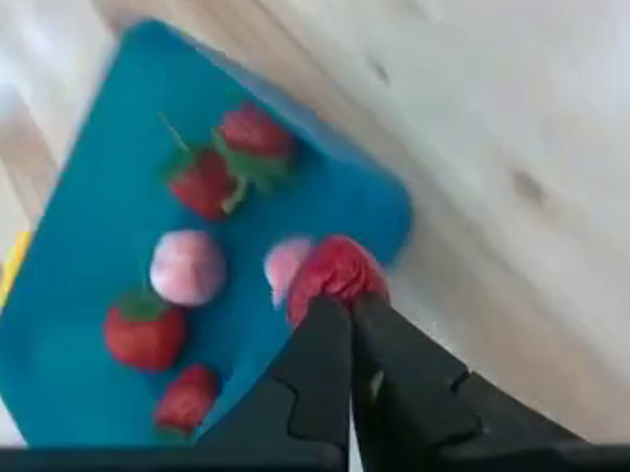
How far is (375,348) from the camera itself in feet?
0.27

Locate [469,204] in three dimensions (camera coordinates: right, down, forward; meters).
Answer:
(0.054, -0.011, 0.219)

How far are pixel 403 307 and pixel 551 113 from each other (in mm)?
86

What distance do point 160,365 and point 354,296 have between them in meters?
0.20

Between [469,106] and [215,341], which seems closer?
[469,106]

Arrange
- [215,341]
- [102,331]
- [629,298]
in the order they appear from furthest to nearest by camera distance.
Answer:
[102,331], [215,341], [629,298]

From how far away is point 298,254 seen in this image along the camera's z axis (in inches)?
9.20

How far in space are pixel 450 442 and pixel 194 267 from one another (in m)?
0.21

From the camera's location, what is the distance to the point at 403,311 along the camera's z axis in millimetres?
233

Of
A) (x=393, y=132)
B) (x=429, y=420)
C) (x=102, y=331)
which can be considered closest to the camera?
(x=429, y=420)

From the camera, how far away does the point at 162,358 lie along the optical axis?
0.28m

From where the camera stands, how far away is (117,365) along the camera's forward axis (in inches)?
12.14

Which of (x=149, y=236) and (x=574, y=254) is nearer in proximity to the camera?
(x=574, y=254)

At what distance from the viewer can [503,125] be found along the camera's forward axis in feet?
0.70

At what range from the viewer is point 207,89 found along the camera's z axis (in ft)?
0.83

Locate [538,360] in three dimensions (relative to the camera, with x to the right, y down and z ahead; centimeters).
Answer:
(7.3, 4.1, 20.4)

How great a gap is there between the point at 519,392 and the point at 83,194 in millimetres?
188

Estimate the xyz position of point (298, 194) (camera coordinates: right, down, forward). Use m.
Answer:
(-0.007, -0.018, 0.258)

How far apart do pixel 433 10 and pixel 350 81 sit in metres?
0.04

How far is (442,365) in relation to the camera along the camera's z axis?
77 mm

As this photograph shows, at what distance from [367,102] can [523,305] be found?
0.319 ft

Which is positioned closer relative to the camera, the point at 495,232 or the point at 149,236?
the point at 495,232

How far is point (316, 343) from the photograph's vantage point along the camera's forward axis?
84 millimetres
